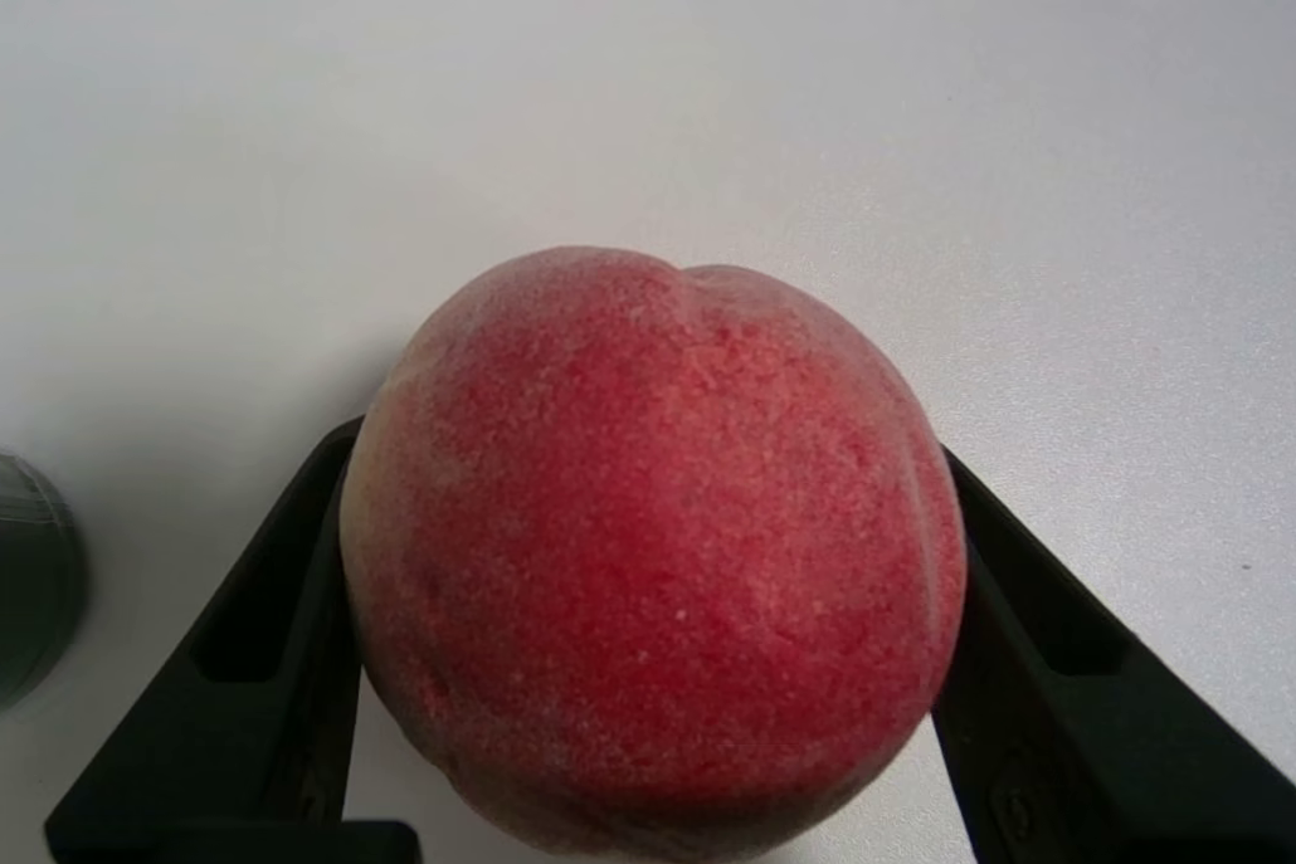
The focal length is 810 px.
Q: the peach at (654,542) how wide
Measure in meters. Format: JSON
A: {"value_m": 0.060}
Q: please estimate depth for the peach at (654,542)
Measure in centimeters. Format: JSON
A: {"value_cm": 6.7}
